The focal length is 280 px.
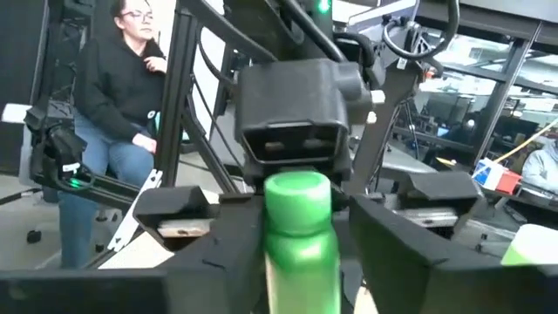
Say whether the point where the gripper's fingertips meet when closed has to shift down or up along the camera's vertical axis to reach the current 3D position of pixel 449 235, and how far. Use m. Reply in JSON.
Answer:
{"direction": "down", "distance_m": 0.027}

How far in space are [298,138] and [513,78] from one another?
394.4 centimetres

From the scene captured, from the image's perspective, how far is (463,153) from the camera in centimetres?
314.2

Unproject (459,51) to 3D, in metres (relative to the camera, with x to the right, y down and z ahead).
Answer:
(1.990, -1.199, 3.180)

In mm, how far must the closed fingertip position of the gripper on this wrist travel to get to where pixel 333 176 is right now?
48

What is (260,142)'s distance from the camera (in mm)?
127

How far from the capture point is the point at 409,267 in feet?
0.21

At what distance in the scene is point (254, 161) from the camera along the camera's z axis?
14.4cm

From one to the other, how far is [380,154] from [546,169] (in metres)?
2.73

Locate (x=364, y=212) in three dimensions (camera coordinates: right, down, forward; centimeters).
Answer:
(2.5, 1.8, 8.9)

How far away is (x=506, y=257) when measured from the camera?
41.3cm

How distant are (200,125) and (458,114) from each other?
11.515ft

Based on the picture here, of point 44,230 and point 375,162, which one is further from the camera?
point 44,230

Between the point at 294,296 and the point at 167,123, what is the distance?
47.6 centimetres

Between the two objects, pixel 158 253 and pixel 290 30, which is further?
pixel 158 253

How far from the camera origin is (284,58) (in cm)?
16.8

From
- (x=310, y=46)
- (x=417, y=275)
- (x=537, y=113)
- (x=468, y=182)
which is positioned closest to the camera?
(x=417, y=275)

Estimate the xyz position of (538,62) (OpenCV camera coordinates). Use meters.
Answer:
(2.722, -1.011, 3.003)

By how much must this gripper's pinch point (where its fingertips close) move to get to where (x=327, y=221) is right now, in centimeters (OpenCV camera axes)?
(0.4, 0.4, -1.1)

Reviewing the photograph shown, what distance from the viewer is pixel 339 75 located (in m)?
0.12

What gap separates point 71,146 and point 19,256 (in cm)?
118.1

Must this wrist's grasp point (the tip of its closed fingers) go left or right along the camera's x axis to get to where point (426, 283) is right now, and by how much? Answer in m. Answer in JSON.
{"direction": "right", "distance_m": 0.020}

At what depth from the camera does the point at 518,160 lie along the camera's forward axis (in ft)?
8.23

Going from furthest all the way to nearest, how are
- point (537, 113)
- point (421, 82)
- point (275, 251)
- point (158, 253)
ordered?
point (537, 113), point (158, 253), point (421, 82), point (275, 251)

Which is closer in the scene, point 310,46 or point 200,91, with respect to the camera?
point 310,46

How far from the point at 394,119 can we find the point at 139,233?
50.1 centimetres

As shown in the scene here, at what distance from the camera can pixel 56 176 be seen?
58.1 centimetres
